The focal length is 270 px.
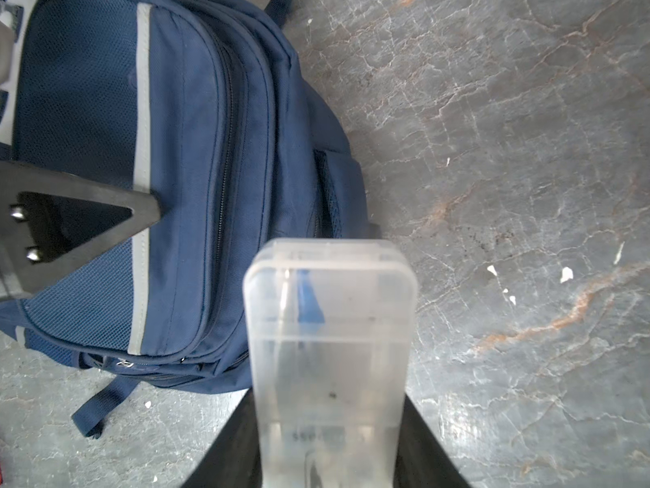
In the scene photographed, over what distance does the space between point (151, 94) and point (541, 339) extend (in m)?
0.302

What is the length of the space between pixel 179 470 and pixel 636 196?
0.445 metres

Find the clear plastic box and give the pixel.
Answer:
(329, 338)

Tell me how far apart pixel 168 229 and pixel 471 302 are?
22.0 cm

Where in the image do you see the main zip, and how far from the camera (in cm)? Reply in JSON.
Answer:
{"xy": [227, 169], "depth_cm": 17.0}

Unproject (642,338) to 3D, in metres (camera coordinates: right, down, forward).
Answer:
(0.213, 0.059, 0.181)

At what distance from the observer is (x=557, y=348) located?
0.637ft

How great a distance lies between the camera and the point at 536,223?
199 millimetres

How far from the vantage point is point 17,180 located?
119 millimetres

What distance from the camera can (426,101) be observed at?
8.72 inches

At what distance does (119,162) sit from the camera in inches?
6.82

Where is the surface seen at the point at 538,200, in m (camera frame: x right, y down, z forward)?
(0.156, -0.030, 0.199)

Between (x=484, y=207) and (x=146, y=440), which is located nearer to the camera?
(x=484, y=207)

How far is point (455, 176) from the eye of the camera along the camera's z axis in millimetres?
215

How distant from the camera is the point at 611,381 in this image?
7.30 inches

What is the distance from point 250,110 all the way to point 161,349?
0.147 metres

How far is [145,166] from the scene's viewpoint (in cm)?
17.0

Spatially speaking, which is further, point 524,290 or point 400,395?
point 524,290

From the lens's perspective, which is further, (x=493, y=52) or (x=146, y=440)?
(x=146, y=440)
